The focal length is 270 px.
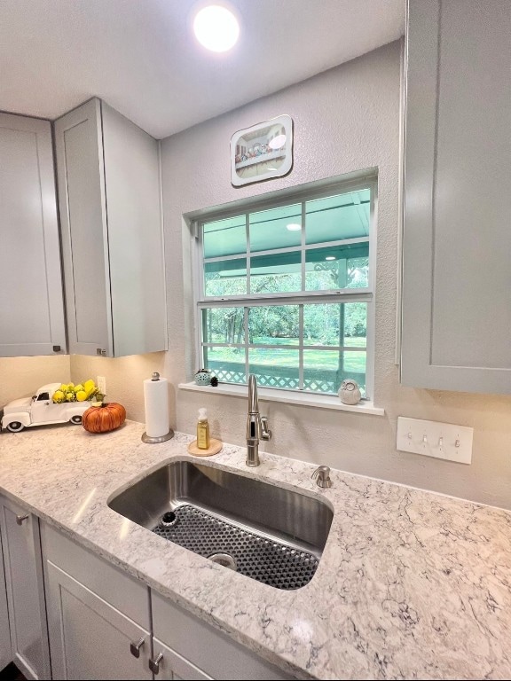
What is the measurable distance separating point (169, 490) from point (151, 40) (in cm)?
164

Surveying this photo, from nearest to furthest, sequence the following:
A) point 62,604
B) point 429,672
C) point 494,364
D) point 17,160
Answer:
1. point 429,672
2. point 494,364
3. point 62,604
4. point 17,160

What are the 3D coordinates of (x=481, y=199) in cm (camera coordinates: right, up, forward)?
(52, 32, 62)

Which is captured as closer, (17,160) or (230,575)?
(230,575)

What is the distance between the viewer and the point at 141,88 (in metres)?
1.06

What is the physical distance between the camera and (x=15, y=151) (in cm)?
122

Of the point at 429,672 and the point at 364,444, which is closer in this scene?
the point at 429,672

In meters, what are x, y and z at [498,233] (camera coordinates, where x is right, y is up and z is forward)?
(0.55, 0.24, 0.62)

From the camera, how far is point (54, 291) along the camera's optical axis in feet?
4.32

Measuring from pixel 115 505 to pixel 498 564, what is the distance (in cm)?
110

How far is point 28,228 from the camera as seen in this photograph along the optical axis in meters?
1.26

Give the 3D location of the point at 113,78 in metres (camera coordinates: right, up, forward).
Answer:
(-0.53, 0.98, 1.02)

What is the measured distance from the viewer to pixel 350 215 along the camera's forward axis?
1.14m

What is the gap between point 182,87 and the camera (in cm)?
106

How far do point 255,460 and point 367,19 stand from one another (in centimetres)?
152

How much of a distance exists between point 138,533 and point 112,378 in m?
1.05

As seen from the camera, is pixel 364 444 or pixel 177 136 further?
pixel 177 136

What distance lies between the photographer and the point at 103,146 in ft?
3.69

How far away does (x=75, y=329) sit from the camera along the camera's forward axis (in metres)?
1.30

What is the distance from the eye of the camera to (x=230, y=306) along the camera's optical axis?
1.37 metres

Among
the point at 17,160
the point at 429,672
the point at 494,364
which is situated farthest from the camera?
the point at 17,160

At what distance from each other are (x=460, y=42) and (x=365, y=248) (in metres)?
0.58

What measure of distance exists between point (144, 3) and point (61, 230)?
91cm
